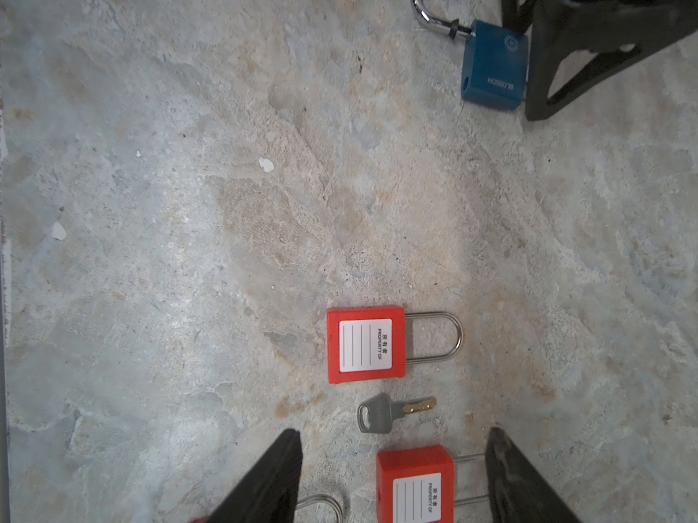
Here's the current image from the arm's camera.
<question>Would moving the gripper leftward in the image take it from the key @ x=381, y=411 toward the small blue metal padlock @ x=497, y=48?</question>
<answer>no</answer>
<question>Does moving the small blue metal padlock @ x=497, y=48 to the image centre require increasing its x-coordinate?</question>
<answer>no</answer>
